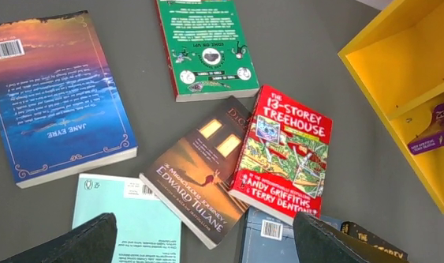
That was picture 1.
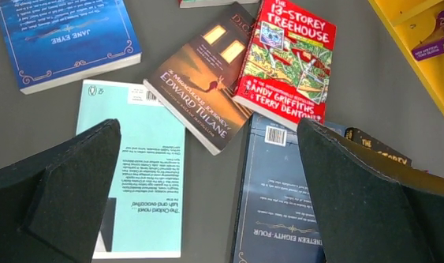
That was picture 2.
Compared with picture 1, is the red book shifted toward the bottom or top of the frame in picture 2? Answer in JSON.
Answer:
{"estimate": "top"}
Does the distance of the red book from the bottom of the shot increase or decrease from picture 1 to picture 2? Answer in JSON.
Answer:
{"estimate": "increase"}
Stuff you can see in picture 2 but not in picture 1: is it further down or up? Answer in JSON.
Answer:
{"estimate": "down"}
